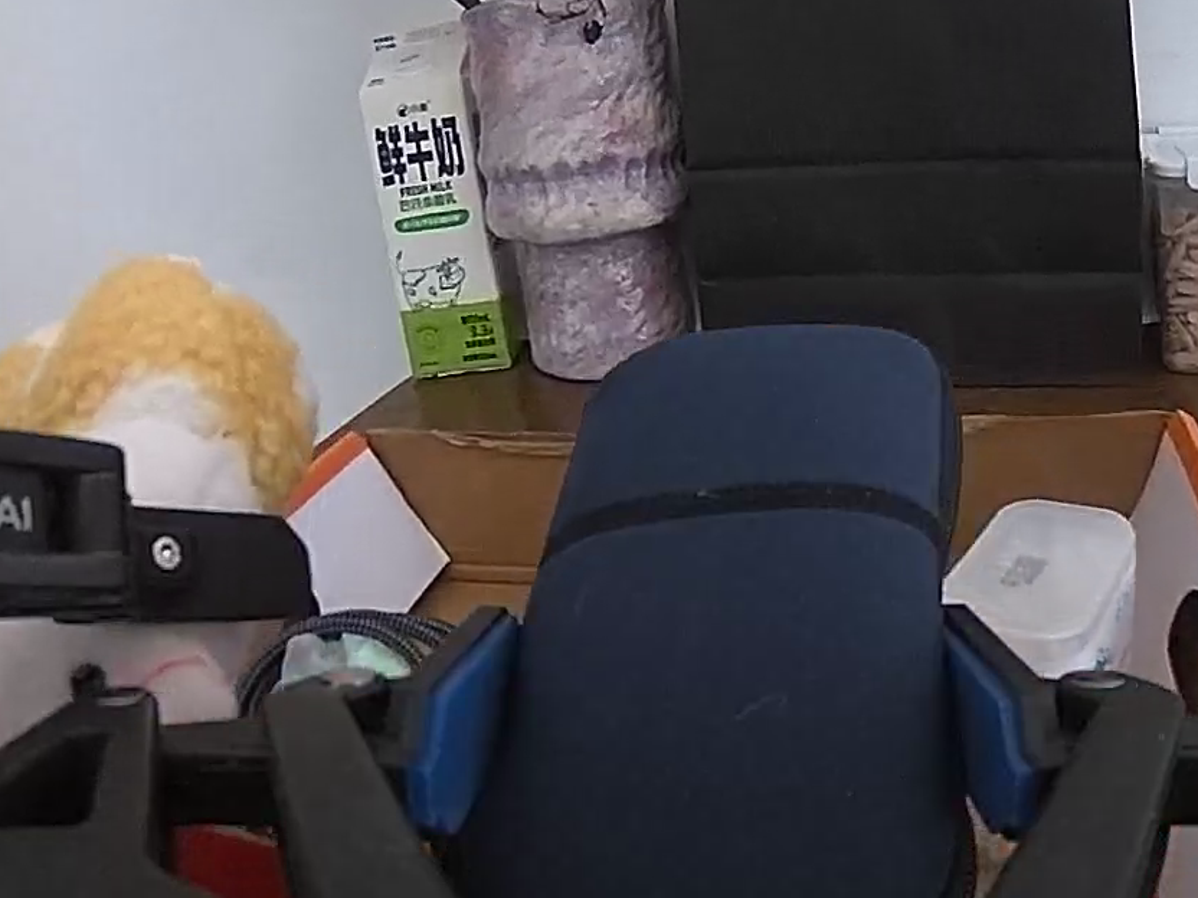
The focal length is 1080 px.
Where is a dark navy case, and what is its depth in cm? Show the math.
Position in the image: (735, 602)
Edge pixels: (521, 628), (940, 625)
Apparent size = √((940 − 521)² + (628 − 625)²) = 419 px
Actual size ≈ 5.2 cm
Distance = focal length × actual size / apparent size = 1080 × 5.2 / 419 = 13.4 cm
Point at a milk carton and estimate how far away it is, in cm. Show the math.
Position in the image: (434, 213)
Edge pixels: (405, 33), (465, 373)
Apparent size = √((465 − 405)² + (373 − 33)²) = 345 px
Actual size ≈ 23.0 cm
Distance = focal length × actual size / apparent size = 1080 × 23.0 / 345 = 72.0 cm
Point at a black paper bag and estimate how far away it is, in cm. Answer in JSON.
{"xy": [909, 68], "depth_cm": 54.7}
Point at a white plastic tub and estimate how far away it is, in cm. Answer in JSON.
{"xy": [1053, 573], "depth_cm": 25.5}
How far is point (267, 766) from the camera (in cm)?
8.2
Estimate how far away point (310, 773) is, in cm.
7.6
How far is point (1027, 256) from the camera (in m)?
0.56
